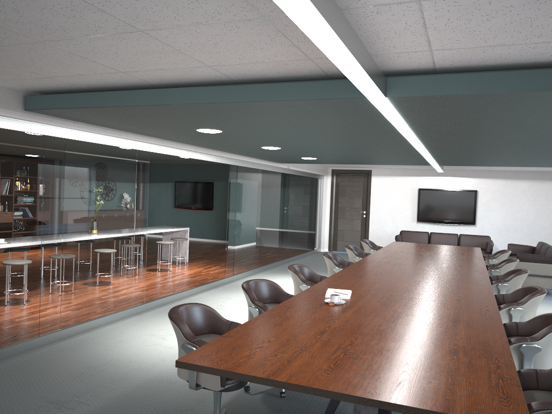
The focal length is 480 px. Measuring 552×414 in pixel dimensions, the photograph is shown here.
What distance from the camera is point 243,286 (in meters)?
3.59

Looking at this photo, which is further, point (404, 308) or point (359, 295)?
point (359, 295)

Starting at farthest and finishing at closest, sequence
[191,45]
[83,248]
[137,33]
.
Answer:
[83,248] > [191,45] > [137,33]

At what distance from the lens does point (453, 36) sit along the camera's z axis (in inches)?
85.7

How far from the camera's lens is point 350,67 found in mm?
2129

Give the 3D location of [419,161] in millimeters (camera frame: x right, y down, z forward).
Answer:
(2229, -701, 7447)

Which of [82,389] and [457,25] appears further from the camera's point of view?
[82,389]

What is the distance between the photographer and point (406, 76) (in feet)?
9.00

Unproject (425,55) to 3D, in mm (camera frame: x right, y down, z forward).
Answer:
(773, -787, 2479)

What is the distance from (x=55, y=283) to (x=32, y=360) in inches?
29.0

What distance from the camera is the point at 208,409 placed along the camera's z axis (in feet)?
10.4

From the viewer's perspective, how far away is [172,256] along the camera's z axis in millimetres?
9730

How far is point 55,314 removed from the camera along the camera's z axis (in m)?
4.40

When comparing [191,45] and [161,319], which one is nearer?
[191,45]

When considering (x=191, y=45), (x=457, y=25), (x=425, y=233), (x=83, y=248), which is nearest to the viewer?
(x=457, y=25)

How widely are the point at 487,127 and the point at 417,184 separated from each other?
803cm

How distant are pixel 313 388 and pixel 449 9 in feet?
5.14

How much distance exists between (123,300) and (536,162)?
576cm

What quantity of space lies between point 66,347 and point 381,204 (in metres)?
8.97

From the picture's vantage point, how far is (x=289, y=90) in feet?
9.87

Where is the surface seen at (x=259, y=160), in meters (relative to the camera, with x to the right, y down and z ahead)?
(-0.29, -0.80, 8.28)

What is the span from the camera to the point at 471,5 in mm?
1829

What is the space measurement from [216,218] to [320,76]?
10.9m
